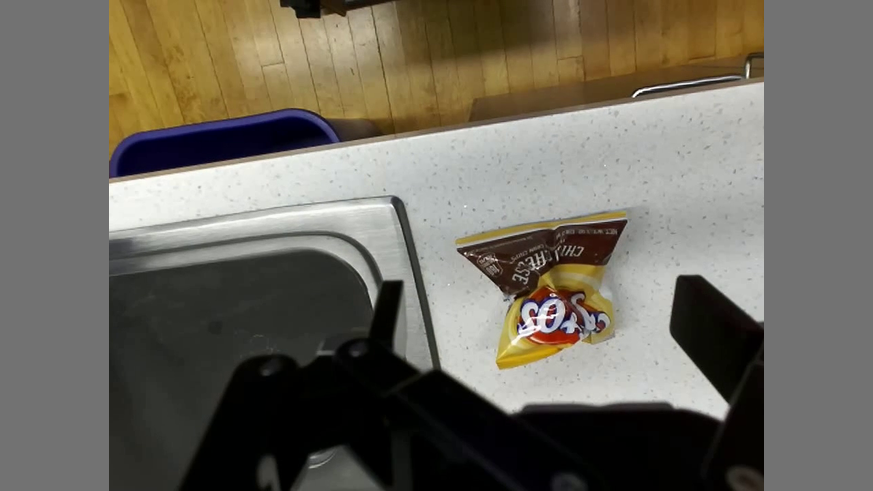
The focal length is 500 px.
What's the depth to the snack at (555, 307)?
14.6 inches
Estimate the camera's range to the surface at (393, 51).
46.7 inches
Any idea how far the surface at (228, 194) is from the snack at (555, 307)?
10.8 inches
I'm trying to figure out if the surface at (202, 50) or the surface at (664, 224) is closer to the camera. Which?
The surface at (664, 224)
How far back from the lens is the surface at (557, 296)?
14.6 inches
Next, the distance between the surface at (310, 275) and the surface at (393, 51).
32.1 inches
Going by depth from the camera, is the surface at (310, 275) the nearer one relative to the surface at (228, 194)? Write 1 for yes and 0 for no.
0
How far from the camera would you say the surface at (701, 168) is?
14.9 inches
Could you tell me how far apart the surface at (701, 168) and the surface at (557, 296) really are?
5.8 inches
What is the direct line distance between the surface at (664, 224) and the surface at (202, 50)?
47.3 inches
